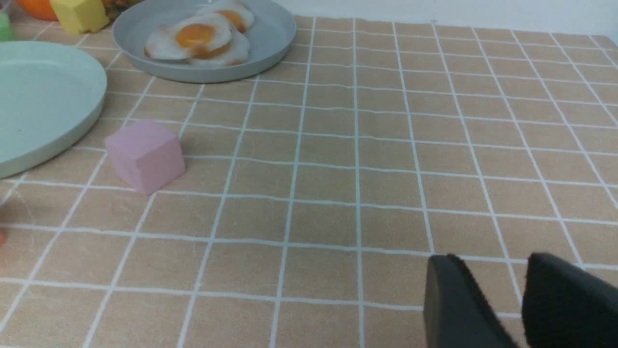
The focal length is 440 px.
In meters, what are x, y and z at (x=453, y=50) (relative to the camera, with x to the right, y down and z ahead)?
(0.151, -0.148, 0.493)

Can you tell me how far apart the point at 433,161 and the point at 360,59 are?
17.1 cm

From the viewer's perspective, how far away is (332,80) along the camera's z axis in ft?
1.42

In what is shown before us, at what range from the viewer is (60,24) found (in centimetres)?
48.7

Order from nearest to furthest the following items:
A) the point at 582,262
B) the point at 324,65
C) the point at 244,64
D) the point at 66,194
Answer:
the point at 582,262 → the point at 66,194 → the point at 244,64 → the point at 324,65

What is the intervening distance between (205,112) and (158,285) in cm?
17.6

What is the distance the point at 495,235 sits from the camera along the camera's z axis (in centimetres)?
29.6

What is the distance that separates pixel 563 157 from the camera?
36.1 centimetres

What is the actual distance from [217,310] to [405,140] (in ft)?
0.68

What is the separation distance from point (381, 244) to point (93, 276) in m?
0.18

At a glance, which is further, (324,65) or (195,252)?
(324,65)

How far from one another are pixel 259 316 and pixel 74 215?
5.77 inches

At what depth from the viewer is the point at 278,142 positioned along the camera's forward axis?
0.36m

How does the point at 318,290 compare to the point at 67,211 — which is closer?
the point at 318,290

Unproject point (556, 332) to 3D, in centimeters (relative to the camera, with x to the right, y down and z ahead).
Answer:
(5.2, 3.3, 9.6)

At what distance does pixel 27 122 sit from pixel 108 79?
0.08 m

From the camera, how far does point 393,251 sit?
0.28 meters

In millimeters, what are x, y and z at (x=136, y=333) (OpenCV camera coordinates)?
(-96, 81, 234)

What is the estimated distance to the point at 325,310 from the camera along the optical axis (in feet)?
0.82

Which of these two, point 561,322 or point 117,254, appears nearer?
point 561,322

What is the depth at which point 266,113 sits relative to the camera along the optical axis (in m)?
0.39

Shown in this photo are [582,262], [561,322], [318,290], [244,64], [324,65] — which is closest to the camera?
[561,322]

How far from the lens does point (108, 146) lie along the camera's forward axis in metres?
0.30
